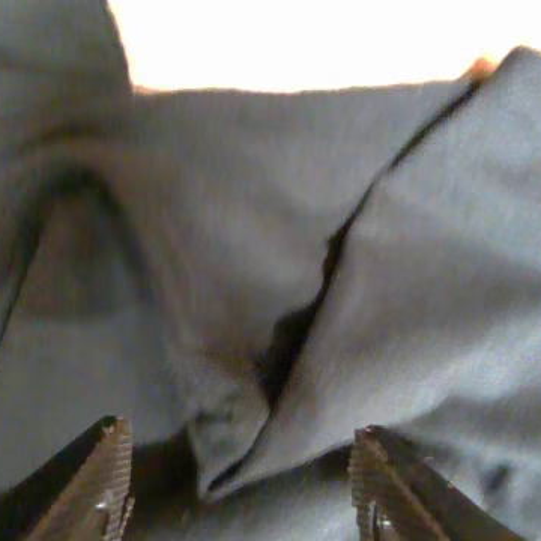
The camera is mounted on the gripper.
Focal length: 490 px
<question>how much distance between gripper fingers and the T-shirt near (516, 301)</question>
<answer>roughly 0.126 m</answer>
